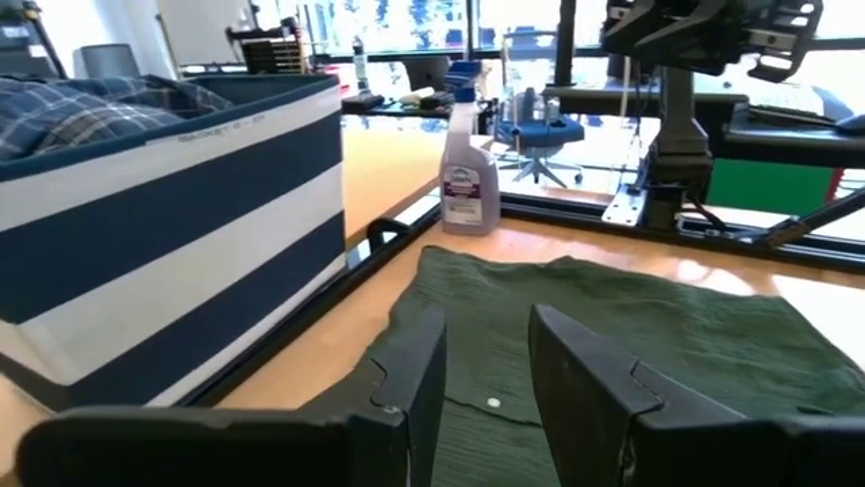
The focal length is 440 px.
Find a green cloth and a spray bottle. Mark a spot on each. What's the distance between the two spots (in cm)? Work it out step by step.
Green cloth: pixel (737, 345), depth ≈ 46.7 cm
Spray bottle: pixel (469, 169), depth ≈ 70.6 cm
Offset in the image plane ≈ 35.6 cm
Depth offset = 70.6 − 46.7 = 23.9 cm
Distance = √(offset in the image plane² + depth offset²) = √(35.6² + 23.9²) = 42.9 cm
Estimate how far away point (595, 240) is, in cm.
71.2
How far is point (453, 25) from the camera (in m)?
3.237
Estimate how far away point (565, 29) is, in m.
1.083
